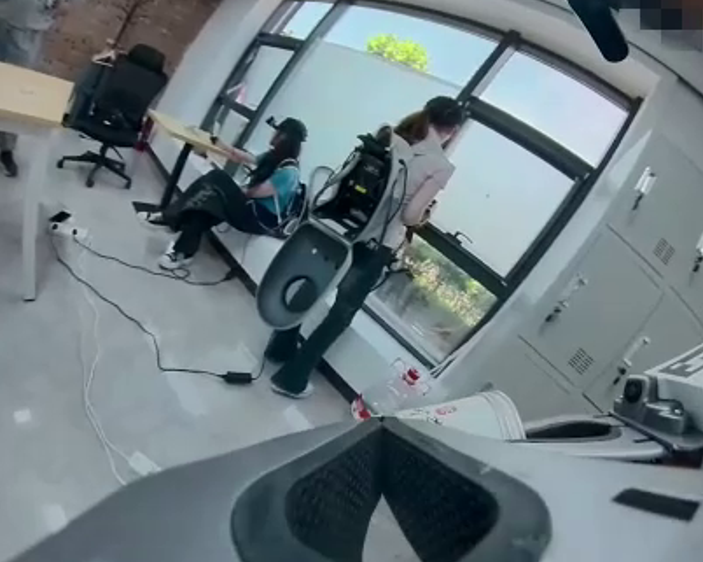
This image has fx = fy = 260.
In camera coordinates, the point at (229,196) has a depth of 1.54 metres.
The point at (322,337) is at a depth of 1.29 metres.
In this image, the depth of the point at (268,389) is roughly 1.25 metres.
